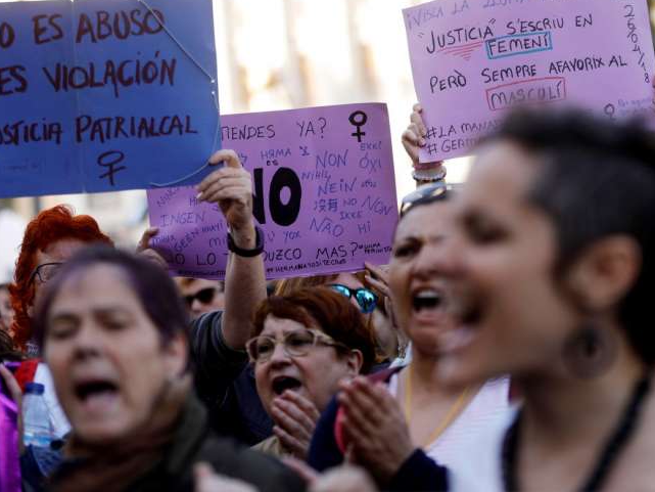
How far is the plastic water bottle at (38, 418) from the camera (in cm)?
407.4
